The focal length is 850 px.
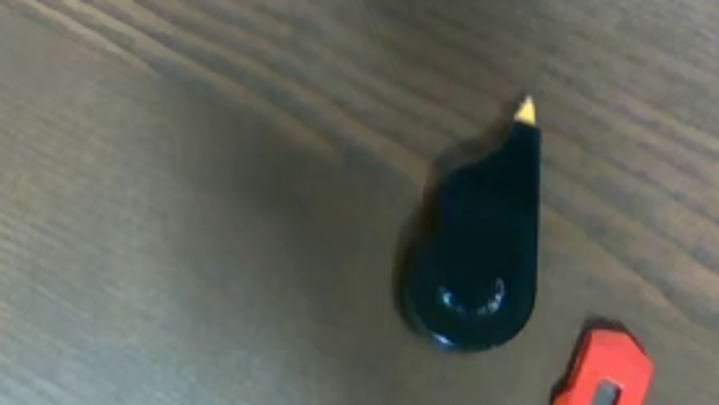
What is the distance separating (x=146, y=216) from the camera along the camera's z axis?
306mm

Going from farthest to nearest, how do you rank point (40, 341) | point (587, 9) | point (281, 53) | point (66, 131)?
point (587, 9), point (281, 53), point (66, 131), point (40, 341)

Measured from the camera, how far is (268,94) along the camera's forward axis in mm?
326

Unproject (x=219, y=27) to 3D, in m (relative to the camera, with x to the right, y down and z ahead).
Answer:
(-0.055, -0.069, 0.329)

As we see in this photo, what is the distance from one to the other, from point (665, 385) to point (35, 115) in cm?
25.1

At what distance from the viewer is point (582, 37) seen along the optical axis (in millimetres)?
353

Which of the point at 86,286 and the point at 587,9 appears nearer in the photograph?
the point at 86,286

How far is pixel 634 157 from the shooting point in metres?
0.344

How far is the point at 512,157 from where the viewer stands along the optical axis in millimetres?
321

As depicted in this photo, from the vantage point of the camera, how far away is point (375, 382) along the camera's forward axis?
12.06 inches

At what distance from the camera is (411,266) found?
1.002ft

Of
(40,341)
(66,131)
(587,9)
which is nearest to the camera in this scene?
(40,341)

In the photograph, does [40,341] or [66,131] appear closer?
[40,341]

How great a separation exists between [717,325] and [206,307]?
0.184 metres

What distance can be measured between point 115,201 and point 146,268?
0.028 meters

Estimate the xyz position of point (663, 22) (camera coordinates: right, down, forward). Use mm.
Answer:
(114, -69, 360)

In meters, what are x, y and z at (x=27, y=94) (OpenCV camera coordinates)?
(-0.127, -0.042, 0.309)

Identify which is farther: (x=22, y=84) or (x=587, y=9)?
(x=587, y=9)

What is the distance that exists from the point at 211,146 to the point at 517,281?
120 mm

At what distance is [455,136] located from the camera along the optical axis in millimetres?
334

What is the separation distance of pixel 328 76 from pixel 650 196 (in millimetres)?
127

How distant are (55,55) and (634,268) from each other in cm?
23.1

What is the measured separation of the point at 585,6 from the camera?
0.357m
